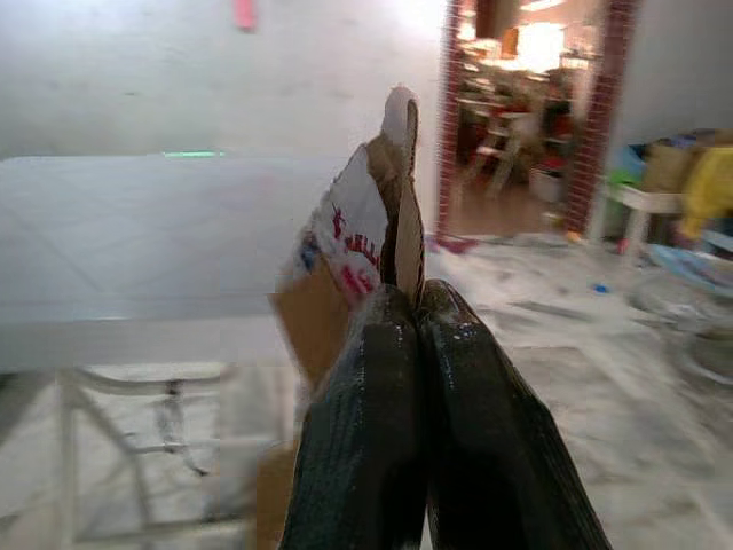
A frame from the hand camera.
Which one is farther, camera-wise: the spot at pixel column 110, row 288 or the spot at pixel column 376, row 201? spot at pixel column 110, row 288
the depth at the spot at pixel column 375, row 267? Answer in m. Roughly is fine. Digits only. 0.12
Can you tell how far the spot at pixel column 152, row 284 is from the camera? Answer in m. Roughly is fine. Digits only. 0.42
